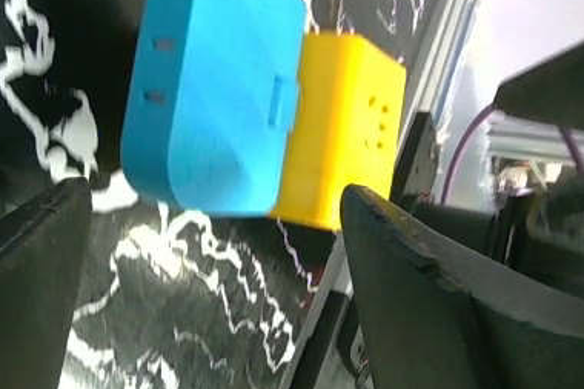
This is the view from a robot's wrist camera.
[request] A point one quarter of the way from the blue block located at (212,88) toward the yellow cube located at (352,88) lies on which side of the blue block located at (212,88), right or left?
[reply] Right
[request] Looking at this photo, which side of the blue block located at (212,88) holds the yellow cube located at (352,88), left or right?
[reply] Right
